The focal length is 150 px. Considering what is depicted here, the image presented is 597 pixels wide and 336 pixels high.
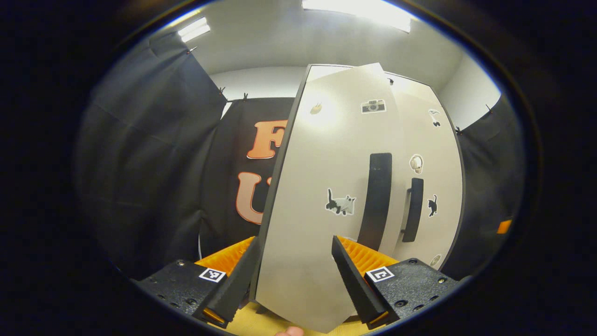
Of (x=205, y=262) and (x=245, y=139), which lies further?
(x=245, y=139)

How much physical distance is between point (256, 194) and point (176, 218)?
0.527 meters

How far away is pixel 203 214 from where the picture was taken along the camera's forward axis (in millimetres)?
784

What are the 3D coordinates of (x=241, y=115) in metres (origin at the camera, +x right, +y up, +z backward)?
(-0.437, 0.479, -1.032)

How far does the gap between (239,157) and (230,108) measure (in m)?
0.533

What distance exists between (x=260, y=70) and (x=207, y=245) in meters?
2.407

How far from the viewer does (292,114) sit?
38.3 centimetres

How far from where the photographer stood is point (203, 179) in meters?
0.831

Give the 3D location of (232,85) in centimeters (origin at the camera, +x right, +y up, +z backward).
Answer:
(-90.0, 133.9, -162.2)

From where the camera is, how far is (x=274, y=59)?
158.8 cm

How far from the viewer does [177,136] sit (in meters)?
0.604

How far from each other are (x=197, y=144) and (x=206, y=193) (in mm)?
366

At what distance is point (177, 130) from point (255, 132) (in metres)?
0.521

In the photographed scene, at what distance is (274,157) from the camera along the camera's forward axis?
0.863m

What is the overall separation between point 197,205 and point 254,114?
827mm

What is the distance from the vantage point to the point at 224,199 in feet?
2.848

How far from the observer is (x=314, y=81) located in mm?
393

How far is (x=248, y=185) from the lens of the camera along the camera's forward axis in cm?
84.8

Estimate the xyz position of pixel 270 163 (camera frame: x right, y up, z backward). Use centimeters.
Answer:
(-15.6, 4.4, -85.6)

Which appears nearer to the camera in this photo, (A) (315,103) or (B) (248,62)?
(A) (315,103)

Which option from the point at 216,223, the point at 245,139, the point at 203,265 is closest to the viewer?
the point at 203,265

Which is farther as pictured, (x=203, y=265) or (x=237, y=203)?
(x=237, y=203)

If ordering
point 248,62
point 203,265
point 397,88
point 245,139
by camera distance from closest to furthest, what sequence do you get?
point 203,265 < point 397,88 < point 245,139 < point 248,62
